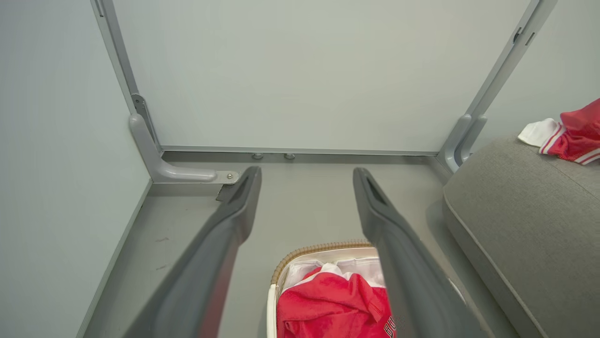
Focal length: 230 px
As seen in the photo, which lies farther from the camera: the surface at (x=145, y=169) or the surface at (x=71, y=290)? surface at (x=145, y=169)
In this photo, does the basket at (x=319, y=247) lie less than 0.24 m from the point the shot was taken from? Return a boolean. false
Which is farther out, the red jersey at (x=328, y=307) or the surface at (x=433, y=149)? surface at (x=433, y=149)
